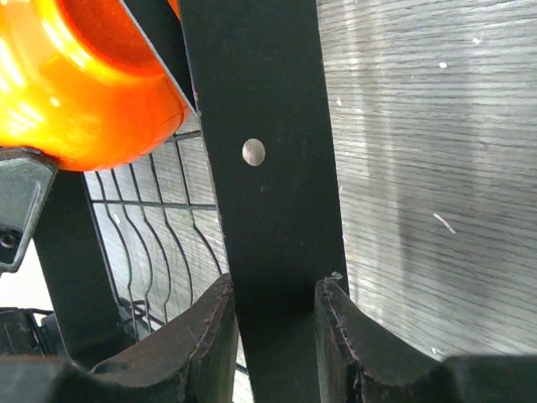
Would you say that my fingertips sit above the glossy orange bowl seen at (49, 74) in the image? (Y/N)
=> N
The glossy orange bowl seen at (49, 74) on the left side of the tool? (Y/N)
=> Y
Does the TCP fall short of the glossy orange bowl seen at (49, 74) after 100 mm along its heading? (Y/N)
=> N
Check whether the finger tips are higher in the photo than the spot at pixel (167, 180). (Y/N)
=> N
